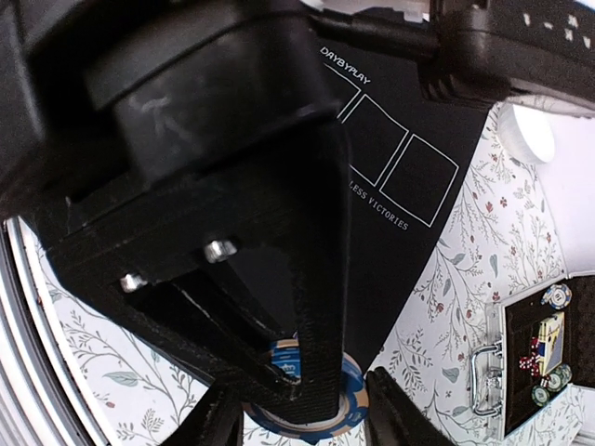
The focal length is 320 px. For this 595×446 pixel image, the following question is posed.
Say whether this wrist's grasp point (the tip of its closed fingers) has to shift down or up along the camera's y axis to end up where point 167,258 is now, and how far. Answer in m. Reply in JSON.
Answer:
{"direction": "up", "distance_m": 0.046}

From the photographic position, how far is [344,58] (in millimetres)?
360

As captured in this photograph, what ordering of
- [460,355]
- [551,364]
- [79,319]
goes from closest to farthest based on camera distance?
[79,319] < [460,355] < [551,364]

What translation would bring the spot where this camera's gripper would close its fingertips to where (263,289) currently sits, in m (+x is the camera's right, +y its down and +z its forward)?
(-0.034, 0.010, 0.188)

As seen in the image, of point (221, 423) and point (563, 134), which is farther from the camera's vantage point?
point (563, 134)

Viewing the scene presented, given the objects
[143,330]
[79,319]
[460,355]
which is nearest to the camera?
[143,330]

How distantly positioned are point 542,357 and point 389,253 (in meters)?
0.333

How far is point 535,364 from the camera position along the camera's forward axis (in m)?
0.356

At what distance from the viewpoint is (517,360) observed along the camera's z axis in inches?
14.02

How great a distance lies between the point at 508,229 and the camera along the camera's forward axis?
1.305 feet

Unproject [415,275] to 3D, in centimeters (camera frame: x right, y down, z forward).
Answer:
(12.4, 5.8, 32.0)

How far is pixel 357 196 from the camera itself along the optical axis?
326 mm

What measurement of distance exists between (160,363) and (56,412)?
128 mm

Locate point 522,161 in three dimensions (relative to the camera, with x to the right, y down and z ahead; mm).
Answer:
(340, -91, 393)

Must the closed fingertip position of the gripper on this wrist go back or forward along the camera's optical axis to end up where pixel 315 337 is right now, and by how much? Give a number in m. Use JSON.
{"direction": "back", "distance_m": 0.030}

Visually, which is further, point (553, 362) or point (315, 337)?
point (553, 362)

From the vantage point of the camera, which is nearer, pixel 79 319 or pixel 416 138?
pixel 79 319

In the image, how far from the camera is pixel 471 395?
1.080 feet

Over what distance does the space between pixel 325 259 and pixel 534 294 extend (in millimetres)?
458

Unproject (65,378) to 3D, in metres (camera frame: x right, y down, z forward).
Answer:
(-0.219, 0.148, 0.215)

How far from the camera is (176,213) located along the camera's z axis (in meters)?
0.046

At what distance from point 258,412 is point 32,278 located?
0.899 feet

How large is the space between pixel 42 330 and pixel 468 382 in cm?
48.5

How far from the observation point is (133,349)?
0.238 meters

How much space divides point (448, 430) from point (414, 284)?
0.212 metres

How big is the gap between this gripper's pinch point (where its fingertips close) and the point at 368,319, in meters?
0.223

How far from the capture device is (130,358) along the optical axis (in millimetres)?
236
